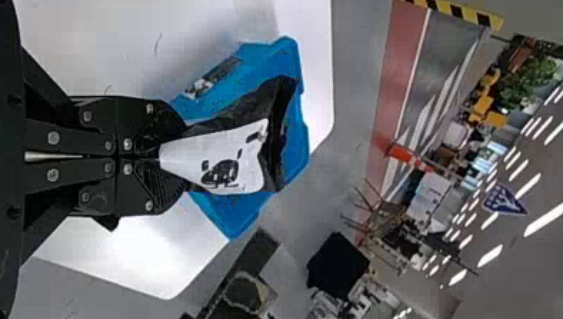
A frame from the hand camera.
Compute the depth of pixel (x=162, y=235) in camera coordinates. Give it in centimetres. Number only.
53.5
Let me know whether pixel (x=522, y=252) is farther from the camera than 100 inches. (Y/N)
Y
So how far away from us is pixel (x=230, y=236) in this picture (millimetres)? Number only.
577
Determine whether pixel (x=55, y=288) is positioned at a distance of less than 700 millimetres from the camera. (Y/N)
N
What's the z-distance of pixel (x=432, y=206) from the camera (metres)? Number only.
8.928
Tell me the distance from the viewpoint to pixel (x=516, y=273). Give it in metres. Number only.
4.858
